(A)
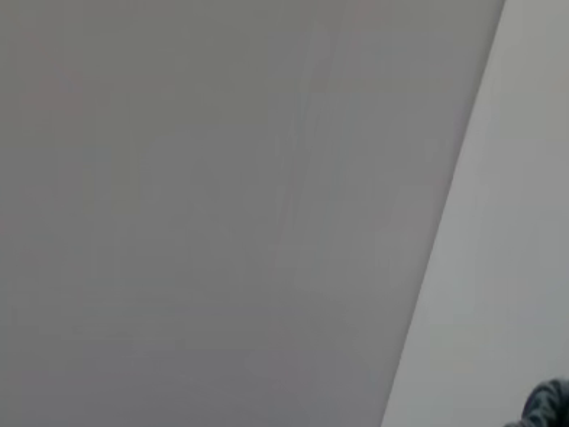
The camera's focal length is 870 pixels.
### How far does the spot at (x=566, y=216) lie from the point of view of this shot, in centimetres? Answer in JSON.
{"value_cm": 28.5}

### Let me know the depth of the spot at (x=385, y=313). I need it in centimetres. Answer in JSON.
{"value_cm": 39.8}

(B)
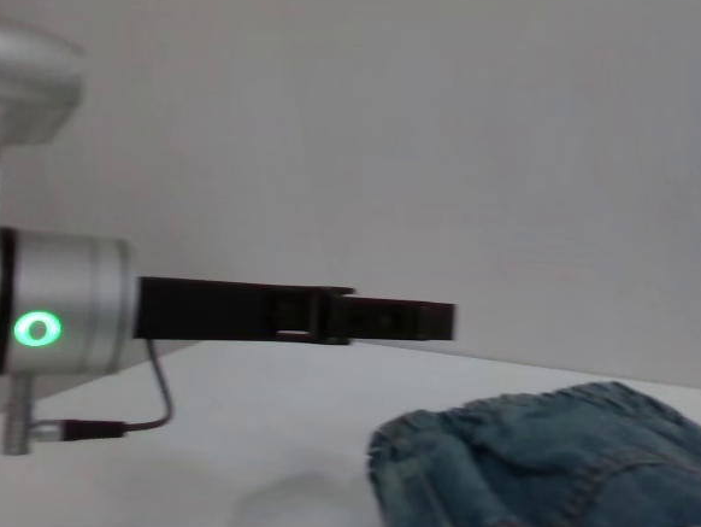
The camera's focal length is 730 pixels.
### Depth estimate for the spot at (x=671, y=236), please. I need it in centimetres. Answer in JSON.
{"value_cm": 44.1}

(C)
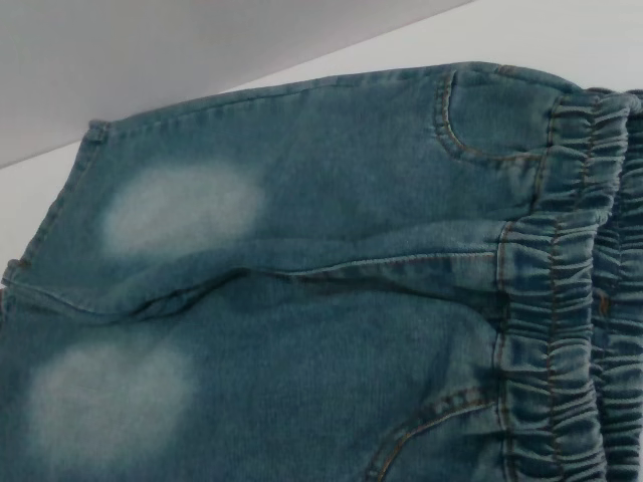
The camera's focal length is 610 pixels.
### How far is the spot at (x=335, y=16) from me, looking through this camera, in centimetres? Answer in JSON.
{"value_cm": 46.9}

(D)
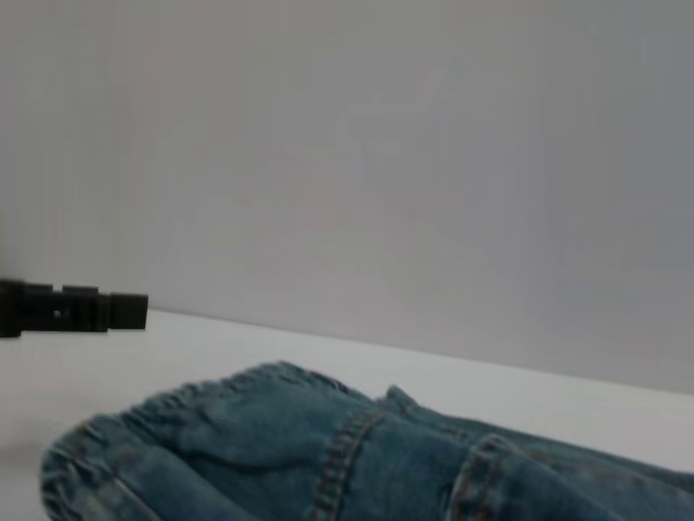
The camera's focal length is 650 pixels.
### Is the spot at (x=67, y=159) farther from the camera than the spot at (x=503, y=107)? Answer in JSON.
{"value": true}

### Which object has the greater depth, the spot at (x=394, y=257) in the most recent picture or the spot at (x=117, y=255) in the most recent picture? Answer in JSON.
{"value": "spot at (x=117, y=255) in the most recent picture"}

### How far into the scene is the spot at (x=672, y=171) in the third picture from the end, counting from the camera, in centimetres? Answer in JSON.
{"value_cm": 42.9}

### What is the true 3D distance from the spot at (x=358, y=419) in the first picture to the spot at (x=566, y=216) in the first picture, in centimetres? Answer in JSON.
{"value_cm": 16.9}

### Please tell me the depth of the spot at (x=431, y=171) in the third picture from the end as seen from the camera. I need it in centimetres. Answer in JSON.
{"value_cm": 56.9}

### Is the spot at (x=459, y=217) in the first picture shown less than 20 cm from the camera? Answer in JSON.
{"value": false}

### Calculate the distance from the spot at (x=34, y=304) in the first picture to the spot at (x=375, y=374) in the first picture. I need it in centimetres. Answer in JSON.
{"value_cm": 15.7}

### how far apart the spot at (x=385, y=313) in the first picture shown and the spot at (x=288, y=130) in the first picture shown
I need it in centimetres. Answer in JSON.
{"value_cm": 9.7}

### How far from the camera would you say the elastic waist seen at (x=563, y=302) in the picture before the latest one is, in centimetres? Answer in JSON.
{"value_cm": 27.7}

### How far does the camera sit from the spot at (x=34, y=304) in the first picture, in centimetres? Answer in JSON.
{"value_cm": 36.1}

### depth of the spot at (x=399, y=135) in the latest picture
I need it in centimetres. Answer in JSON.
{"value_cm": 42.3}

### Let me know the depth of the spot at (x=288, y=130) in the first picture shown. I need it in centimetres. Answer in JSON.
{"value_cm": 36.7}

